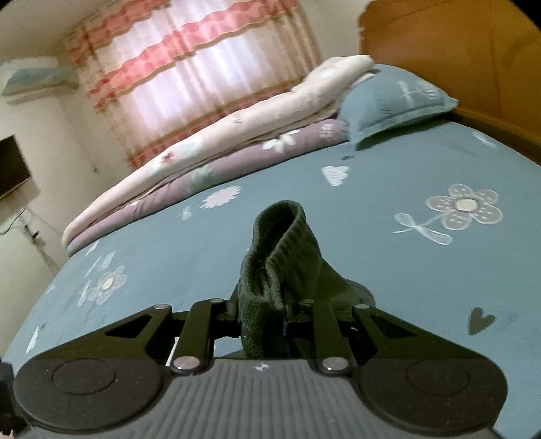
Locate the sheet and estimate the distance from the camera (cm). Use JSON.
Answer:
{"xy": [372, 253], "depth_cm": 38.5}

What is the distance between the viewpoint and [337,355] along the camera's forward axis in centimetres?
6.2

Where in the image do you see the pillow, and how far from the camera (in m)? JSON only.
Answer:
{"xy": [389, 101], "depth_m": 0.642}

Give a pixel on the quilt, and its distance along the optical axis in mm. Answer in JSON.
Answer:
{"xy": [220, 142], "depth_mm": 884}

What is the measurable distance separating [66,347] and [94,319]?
0.677 metres

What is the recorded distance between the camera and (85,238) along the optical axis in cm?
115.6

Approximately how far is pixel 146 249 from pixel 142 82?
209.3cm

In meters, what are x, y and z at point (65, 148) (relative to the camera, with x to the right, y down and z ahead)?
(-2.005, -0.865, 1.837)

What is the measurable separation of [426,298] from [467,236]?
0.145 metres

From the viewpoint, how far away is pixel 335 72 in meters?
0.734

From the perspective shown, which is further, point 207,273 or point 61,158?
point 61,158

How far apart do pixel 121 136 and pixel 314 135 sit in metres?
2.319

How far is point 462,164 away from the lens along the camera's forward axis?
0.446 metres

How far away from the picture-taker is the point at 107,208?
1.088 meters

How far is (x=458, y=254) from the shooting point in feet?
0.983

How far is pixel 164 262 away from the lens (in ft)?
2.116

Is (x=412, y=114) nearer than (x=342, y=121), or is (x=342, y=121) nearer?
(x=412, y=114)

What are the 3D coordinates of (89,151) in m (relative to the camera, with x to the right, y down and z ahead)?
(-1.905, -0.901, 2.149)

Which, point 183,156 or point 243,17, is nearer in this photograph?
point 183,156

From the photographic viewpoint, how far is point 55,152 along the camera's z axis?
171.7 cm
